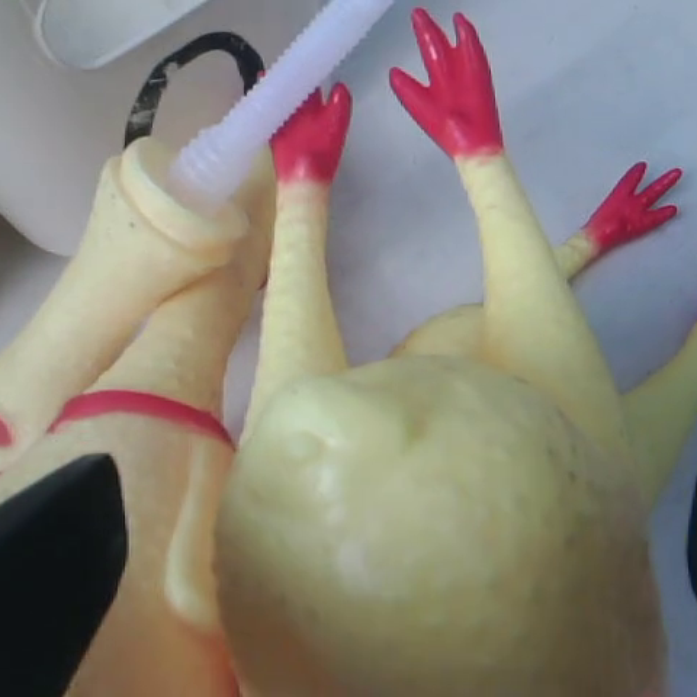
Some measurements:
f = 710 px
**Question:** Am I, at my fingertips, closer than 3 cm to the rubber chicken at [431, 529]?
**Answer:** Yes.

